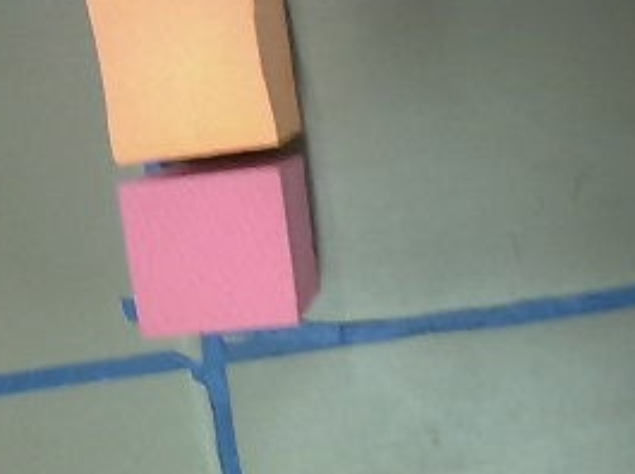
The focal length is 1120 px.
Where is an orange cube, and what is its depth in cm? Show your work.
Location: (197, 68)
Opposite edges: (100, 78), (288, 51)
Size in the image = sqrt((288 - 100)**2 + (78 - 51)**2) = 190 px
Actual size ~ 7.0 cm
Depth = focal length * actual size / size in the image = 1120 * 7.0 / 190 = 41.3 cm
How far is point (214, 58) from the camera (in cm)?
38.3
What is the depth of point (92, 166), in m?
0.460
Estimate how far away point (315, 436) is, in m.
0.492
